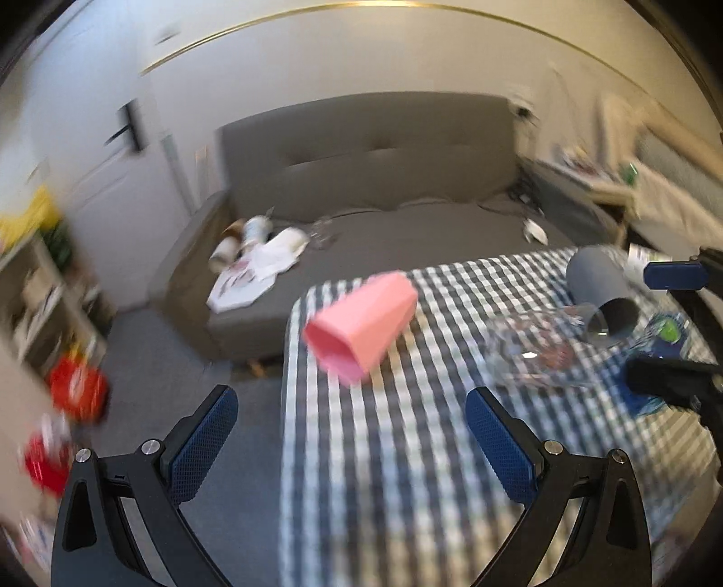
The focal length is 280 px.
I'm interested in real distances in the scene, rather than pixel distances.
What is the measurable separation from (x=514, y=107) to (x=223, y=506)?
177.0 cm

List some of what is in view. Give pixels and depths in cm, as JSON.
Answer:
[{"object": "checked tablecloth", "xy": [406, 451], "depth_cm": 18.1}, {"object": "pink cup", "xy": [361, 327], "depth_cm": 20.5}]

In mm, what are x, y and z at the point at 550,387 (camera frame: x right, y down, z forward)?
(175, 69, 192)

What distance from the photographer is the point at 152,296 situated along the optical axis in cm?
57.0

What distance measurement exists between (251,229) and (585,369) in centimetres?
92.0

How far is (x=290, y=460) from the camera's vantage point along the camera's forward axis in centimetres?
18.6

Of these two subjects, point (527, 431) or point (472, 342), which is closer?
point (527, 431)

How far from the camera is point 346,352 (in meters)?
0.23

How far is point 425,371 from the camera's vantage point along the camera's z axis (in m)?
0.23

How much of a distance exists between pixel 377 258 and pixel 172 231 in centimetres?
101.3

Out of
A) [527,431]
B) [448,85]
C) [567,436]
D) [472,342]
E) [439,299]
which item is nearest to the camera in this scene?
[527,431]

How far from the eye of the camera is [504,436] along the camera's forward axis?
0.247 feet

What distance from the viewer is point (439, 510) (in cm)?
14.3

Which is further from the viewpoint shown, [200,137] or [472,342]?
[200,137]

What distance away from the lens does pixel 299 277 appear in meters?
0.72

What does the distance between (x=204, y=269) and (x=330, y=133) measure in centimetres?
62.1

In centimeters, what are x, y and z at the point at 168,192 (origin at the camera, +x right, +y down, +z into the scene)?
(-81.2, -52.4, 96.3)

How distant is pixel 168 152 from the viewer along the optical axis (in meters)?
0.84
